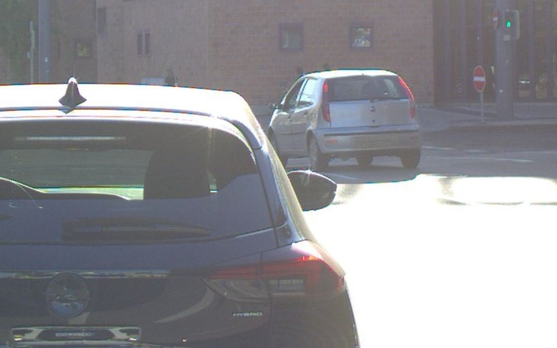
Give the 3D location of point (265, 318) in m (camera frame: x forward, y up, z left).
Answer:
(5.79, -0.38, 0.04)

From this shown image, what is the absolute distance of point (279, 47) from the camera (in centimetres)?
7467

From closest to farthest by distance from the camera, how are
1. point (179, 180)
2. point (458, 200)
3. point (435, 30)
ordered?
1. point (179, 180)
2. point (458, 200)
3. point (435, 30)

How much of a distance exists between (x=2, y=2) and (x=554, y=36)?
2002cm

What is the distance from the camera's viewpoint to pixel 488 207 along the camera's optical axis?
78.3 ft

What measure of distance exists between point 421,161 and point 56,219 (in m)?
26.4

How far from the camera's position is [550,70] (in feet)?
242

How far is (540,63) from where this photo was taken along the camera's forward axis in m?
74.2

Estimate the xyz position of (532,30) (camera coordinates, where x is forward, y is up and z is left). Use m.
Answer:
(73.80, 4.85, -8.59)

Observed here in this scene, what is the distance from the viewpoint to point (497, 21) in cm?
7437

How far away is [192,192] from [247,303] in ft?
1.25

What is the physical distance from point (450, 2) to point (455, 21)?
1086 mm

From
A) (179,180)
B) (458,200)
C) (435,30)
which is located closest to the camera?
(179,180)

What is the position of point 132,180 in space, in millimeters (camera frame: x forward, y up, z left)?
(6133, -18, 412)

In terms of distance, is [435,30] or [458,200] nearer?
[458,200]

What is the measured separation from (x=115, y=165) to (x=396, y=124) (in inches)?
981

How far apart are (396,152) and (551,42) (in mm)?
43078

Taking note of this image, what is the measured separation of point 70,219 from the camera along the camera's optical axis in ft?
26.7

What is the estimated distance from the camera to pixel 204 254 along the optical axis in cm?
589

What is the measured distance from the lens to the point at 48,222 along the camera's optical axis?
6.55 meters

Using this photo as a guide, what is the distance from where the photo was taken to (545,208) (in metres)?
23.7

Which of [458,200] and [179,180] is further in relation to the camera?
[458,200]
